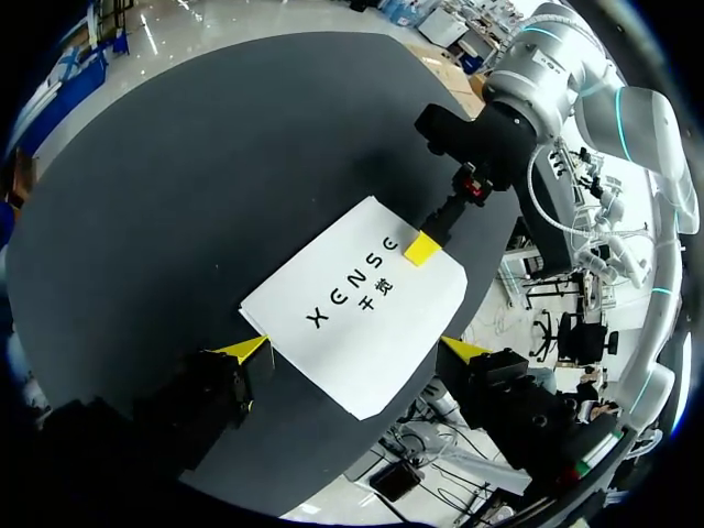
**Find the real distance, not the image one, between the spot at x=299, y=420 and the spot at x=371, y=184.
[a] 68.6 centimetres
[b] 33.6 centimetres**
b

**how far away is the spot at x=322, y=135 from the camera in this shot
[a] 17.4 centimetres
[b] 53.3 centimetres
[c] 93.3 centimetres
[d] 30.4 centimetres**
d

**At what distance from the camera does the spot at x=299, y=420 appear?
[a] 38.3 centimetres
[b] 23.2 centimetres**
b

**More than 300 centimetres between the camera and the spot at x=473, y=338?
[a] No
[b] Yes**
a

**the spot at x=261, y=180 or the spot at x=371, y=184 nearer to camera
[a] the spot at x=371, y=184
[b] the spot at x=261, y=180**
b

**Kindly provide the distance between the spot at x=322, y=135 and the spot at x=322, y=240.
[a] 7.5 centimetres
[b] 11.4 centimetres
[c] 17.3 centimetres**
c

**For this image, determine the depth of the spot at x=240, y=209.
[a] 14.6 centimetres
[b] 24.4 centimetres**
b

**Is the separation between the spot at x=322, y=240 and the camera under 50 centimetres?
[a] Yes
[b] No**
a

